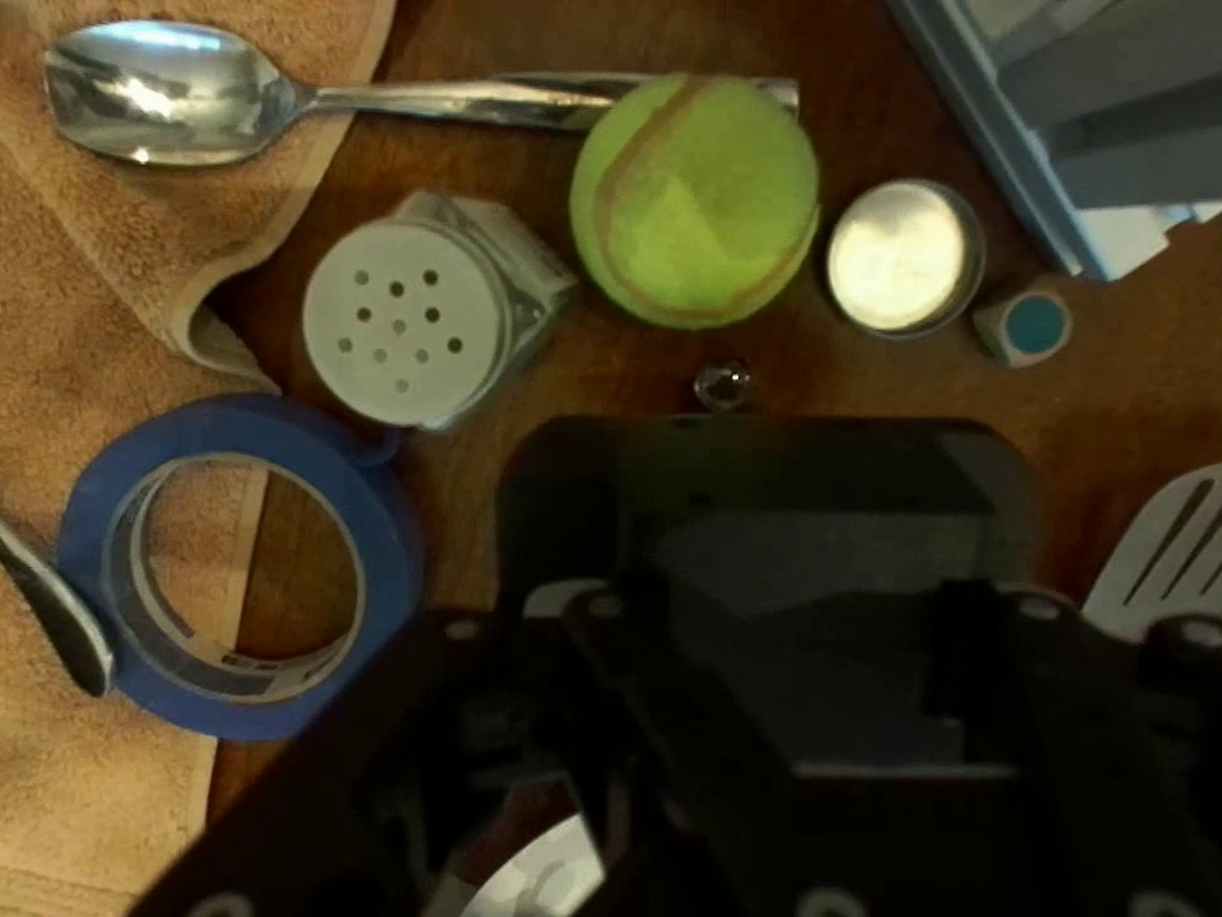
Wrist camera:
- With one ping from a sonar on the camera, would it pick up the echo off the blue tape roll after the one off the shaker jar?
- yes
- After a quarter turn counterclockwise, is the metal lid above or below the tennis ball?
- above
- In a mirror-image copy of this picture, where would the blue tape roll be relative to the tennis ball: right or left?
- right
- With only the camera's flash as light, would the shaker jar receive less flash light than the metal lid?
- no
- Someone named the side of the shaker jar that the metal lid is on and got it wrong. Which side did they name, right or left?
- left
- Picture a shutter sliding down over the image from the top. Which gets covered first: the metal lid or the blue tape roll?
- the metal lid
